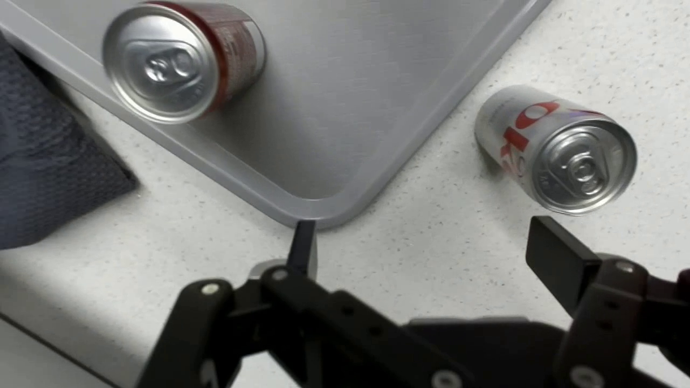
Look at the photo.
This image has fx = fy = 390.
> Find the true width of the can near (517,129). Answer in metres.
0.056 m
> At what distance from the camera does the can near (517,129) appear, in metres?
0.227 m
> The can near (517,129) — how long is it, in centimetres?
10.8 cm
